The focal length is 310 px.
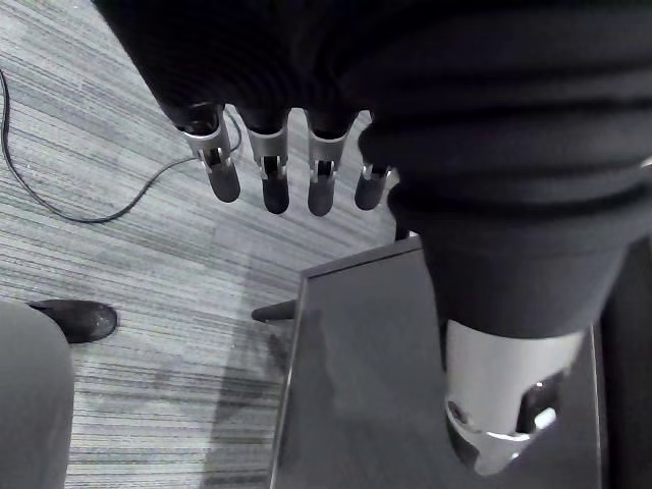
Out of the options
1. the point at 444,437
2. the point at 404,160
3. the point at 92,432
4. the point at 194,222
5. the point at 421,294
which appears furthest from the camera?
the point at 194,222

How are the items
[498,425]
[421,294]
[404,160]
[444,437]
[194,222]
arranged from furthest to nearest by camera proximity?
[194,222] → [421,294] → [444,437] → [498,425] → [404,160]

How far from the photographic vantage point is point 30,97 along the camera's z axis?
0.50m

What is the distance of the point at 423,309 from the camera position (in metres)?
0.30

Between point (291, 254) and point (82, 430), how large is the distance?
0.48 meters

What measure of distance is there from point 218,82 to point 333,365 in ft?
1.21

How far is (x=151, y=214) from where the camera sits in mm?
583

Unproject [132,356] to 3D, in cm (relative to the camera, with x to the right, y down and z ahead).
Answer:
(-34.8, 18.0, 53.4)

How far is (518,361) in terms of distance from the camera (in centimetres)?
6.5

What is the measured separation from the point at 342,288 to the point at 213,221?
37.3cm

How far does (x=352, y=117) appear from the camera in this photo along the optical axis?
0.10 metres

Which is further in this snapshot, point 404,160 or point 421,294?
point 421,294

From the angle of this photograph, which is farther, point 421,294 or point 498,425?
point 421,294

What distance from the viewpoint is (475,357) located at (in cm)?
7.0

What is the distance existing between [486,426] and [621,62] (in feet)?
0.27

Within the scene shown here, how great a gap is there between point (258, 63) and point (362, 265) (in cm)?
33.6

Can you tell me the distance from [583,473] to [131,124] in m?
0.77

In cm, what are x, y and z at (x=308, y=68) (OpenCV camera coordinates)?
(-0.5, -3.9, 6.5)

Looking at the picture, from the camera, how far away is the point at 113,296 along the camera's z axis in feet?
1.74

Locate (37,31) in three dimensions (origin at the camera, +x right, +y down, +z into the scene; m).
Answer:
(-0.514, -0.386, 0.517)

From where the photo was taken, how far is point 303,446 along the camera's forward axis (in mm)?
403

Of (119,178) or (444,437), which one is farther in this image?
(119,178)

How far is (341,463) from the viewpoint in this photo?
0.34 meters
